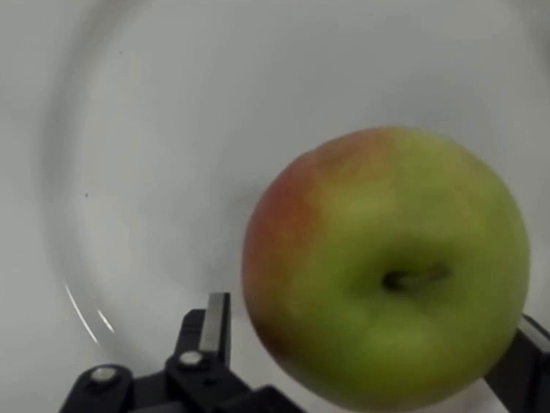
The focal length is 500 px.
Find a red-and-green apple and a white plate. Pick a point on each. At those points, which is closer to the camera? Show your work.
Red-and-green apple: at (385, 272), depth ≈ 12.0 cm
White plate: at (113, 112), depth ≈ 17.0 cm
Depths: 12.0 < 17.0
Closer to the camera: red-and-green apple
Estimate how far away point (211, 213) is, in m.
0.172
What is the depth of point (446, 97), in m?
0.161
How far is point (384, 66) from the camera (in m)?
0.161
